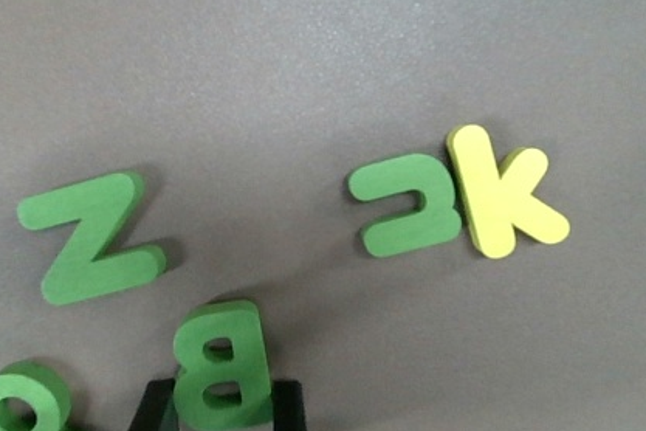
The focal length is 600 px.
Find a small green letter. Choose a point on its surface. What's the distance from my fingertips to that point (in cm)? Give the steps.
Where the fingertips would meet: at (223, 413), depth ≈ 16.4 cm
Small green letter: at (209, 366), depth ≈ 15.0 cm
Ahead = object depth − fingertip depth = 15.0 − 16.4 = -1.4 cm
Right of the fingertips ≈ -0.3 cm
Down from the fingertips ≈ -1.7 cm
Straight-line distance = √(ahead² + right² + down²) = √((-1.4)² + (-0.3)² + (-1.7)²) = 2.2 cm
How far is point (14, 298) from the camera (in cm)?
16.2
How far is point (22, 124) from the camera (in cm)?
15.6
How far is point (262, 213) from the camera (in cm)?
15.6
